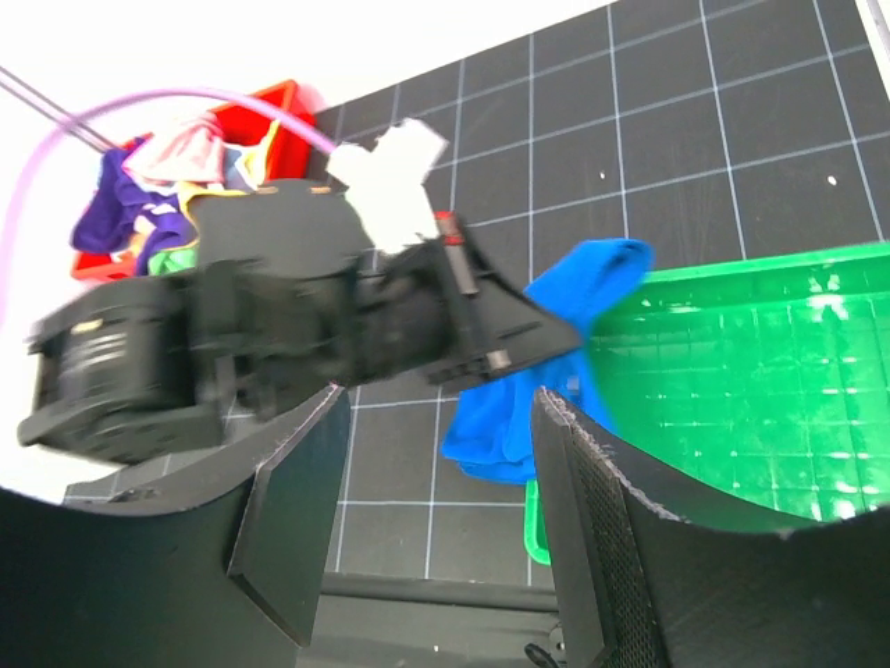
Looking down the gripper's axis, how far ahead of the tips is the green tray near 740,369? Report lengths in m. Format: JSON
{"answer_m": 0.195}
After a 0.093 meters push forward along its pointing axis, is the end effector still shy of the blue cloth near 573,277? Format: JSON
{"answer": true}
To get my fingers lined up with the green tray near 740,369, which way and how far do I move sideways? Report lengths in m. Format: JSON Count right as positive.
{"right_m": 0.255}
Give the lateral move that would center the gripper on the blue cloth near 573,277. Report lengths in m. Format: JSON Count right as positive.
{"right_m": 0.085}
